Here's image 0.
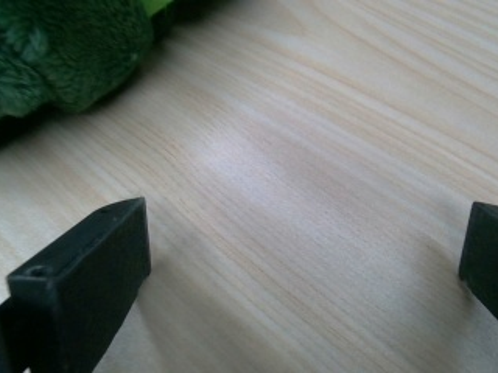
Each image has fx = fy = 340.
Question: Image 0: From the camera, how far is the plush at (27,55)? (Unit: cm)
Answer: Roughly 10 centimeters from the viewpoint.

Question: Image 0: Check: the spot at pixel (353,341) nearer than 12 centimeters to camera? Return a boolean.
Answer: True

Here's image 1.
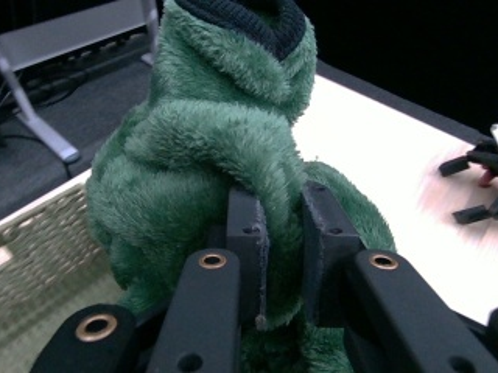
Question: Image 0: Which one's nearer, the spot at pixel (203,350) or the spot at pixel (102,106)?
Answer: The closer one is the spot at pixel (203,350).

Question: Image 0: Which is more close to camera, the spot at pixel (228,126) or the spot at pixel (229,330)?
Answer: The spot at pixel (229,330), by the look of it.

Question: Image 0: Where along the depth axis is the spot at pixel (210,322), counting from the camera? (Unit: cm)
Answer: Around 10 centimeters.

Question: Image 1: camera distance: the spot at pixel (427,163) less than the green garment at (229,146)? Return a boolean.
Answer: False

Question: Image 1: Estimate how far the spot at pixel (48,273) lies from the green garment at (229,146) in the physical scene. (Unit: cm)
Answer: The distance is about 36 centimeters.

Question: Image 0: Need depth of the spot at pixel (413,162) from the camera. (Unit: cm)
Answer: Around 12 centimeters.

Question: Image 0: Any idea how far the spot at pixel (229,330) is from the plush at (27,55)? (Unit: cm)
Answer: Somewhere around 10 centimeters.

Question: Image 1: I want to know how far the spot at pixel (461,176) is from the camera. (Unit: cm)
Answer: About 54 centimeters.

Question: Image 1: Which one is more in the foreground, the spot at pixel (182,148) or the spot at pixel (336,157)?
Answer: The spot at pixel (182,148), I think.

